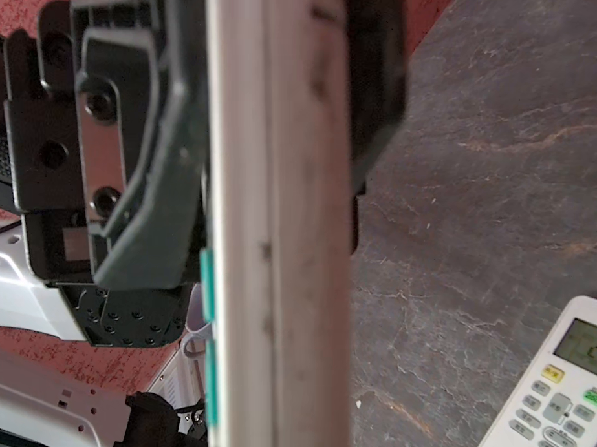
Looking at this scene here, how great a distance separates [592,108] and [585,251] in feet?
0.430

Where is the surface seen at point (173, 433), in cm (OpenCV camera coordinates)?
(-13.3, 20.8, 43.3)

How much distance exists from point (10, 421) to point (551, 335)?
0.422 meters

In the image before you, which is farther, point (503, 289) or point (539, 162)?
point (539, 162)

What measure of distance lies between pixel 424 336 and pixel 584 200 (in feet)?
0.512

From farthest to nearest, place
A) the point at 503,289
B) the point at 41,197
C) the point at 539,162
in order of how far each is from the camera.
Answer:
the point at 539,162
the point at 503,289
the point at 41,197

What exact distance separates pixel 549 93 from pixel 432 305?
21.6 centimetres

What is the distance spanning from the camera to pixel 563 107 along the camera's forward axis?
41.6 cm

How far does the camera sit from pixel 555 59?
457mm

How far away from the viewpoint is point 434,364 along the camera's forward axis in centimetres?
36.8

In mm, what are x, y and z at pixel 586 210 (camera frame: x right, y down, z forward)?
(214, -7, 348)

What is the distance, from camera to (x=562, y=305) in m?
0.320

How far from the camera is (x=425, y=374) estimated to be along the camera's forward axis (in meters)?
0.369

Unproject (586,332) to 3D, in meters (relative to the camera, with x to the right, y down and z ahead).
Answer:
(0.180, 0.066, 0.285)

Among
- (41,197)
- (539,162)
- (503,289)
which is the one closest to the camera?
(41,197)

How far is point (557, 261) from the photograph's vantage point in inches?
13.47

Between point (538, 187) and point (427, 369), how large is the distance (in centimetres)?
17.2

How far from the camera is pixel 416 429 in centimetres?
34.7

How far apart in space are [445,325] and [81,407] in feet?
1.101

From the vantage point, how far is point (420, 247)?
0.454 metres

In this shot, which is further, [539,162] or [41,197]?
[539,162]

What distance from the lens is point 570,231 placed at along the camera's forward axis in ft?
1.142
